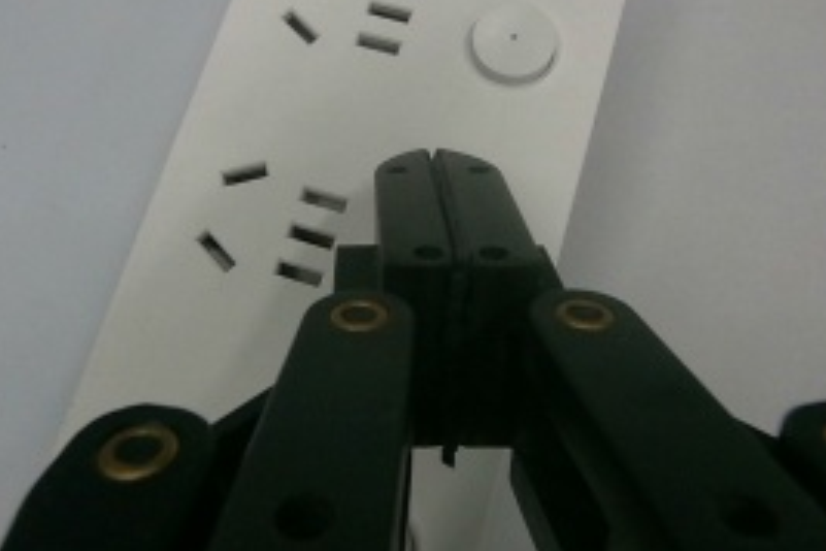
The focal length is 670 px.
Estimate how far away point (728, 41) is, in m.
0.145
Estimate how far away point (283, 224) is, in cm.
10.9
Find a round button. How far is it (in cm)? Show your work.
Pixel: (515, 35)
Edges: (471, 43), (558, 43)
Apparent size = 558 - 471 = 87 px
Actual size ≈ 1.5 cm
Depth = focal length · actual size / apparent size = 670 · 1.5 / 87 = 11.6 cm
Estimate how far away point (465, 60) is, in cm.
11.4
